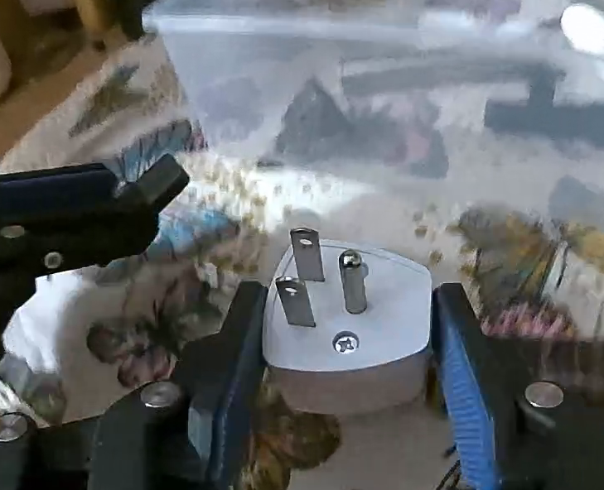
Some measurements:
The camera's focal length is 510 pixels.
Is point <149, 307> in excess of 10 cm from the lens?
Yep

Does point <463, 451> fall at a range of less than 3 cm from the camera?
Nope

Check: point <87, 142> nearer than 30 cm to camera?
Yep

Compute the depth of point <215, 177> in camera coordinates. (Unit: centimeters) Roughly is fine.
22 cm

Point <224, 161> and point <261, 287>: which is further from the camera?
Point <224, 161>

